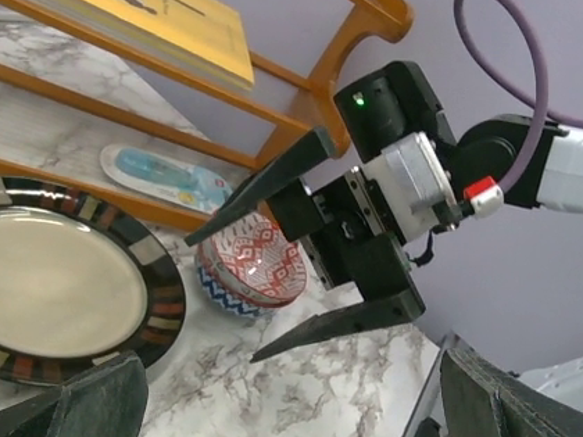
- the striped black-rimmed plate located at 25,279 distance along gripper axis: 207 mm
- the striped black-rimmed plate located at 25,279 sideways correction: 226 mm to the left
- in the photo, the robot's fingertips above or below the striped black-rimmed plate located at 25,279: below
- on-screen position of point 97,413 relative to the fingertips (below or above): below
